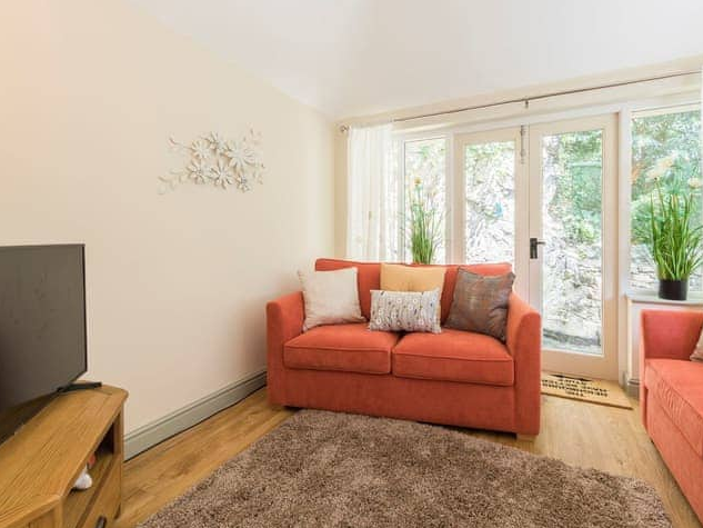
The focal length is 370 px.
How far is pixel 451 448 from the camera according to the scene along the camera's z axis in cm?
185

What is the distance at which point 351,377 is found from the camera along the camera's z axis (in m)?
2.21

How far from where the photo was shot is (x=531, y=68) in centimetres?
269

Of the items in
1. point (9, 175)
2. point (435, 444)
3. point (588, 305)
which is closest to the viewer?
point (9, 175)

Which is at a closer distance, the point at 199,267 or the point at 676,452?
the point at 676,452

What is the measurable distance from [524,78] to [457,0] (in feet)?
2.72

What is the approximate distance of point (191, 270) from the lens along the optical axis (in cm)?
218

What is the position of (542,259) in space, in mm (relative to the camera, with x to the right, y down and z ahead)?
(1523, -35, 2961)

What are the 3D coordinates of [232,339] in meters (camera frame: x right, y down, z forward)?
(-0.80, 0.51, 2.48)

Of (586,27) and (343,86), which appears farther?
(343,86)

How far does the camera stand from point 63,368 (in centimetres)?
128

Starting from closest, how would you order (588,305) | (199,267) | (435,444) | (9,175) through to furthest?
(9,175) < (435,444) < (199,267) < (588,305)

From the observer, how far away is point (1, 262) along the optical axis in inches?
41.3

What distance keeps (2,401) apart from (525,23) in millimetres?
3140

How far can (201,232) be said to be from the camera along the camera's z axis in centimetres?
224

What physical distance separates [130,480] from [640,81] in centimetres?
378

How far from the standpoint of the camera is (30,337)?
113 centimetres

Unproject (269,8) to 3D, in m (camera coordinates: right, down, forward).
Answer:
(-0.49, -1.52, 2.21)

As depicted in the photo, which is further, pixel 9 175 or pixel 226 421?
pixel 226 421

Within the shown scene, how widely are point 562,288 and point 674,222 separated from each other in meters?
0.81

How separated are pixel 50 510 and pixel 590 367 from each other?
10.4 ft

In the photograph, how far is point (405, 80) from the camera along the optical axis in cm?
294

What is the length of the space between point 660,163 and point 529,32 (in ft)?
4.25
